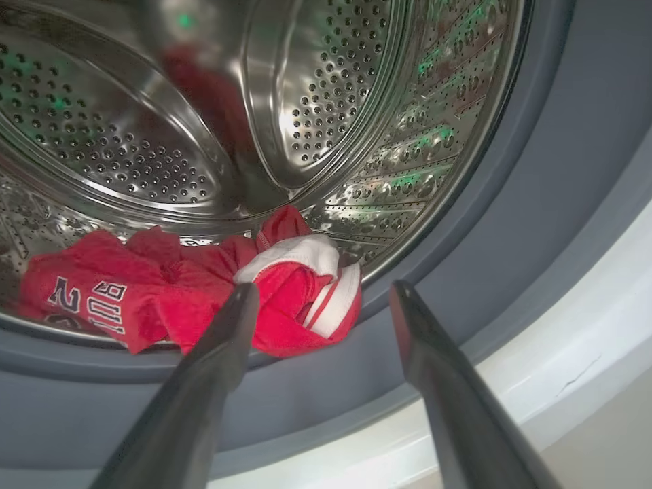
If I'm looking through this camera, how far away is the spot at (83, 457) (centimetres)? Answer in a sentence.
From the viewpoint of this photo, the spot at (83, 457) is 15.1 cm away.
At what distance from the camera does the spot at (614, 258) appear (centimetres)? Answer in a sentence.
From where the picture was taken, the spot at (614, 258) is about 13.0 cm away.
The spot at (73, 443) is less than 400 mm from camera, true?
yes
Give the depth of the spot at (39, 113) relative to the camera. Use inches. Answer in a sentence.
Measured from the camera, the spot at (39, 113) is 12.6 in away.
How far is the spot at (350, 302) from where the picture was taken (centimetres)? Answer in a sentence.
Looking through the camera, the spot at (350, 302) is about 18.9 cm away.
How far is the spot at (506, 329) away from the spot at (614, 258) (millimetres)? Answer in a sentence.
From the spot at (506, 329) to the spot at (614, 258) it is 52 mm.
